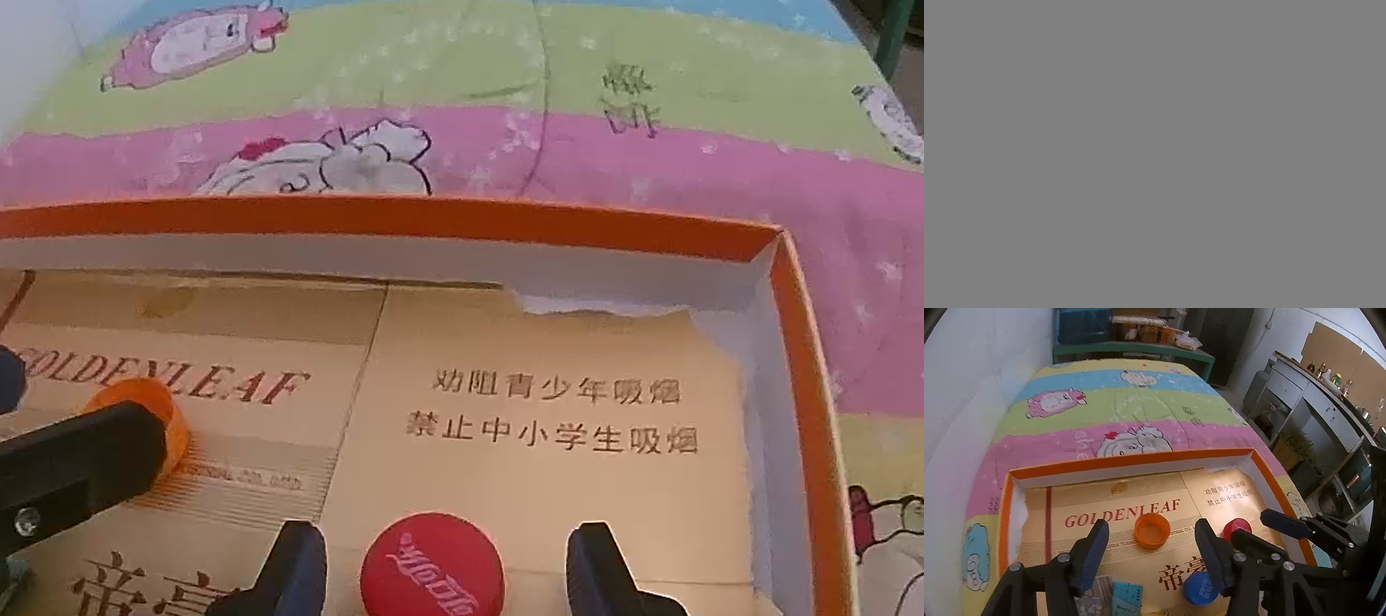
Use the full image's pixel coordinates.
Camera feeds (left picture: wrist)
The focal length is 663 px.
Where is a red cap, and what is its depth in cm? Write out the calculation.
Location: (431, 581)
Edge pixels: (360, 590), (504, 580)
Apparent size = √((504 - 360)² + (590 - 580)²) = 144 px
Actual size ≈ 3.0 cm
Depth = focal length · actual size / apparent size = 663 · 3.0 / 144 = 13.8 cm
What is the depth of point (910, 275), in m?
0.19
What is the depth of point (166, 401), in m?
0.16
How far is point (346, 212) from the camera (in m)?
0.18
